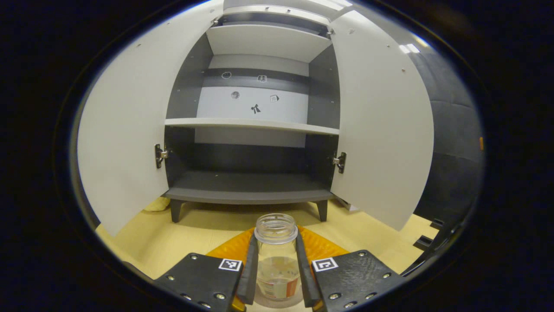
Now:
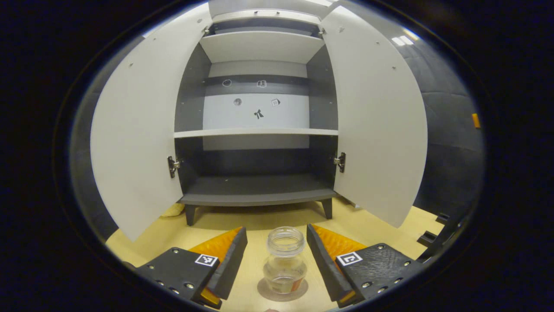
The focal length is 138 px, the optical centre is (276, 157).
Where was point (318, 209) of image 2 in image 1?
[312, 211]
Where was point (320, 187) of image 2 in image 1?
[315, 188]
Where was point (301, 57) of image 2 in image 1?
[305, 55]
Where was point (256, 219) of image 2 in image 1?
[247, 219]
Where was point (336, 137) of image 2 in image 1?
[336, 136]
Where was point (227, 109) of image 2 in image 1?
[224, 101]
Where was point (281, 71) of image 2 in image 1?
[283, 68]
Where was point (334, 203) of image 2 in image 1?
[329, 206]
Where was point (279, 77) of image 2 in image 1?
[280, 74]
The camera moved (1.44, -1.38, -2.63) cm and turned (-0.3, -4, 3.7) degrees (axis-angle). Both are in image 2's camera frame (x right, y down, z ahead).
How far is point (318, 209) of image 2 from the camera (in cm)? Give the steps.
Same point in image 1: (312, 211)
Lens distortion: too large to triangulate
Estimated depth ≈ 50.0 cm
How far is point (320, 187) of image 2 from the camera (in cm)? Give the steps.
Same point in image 1: (315, 188)
Lens distortion: too large to triangulate
Estimated depth ≈ 43.9 cm
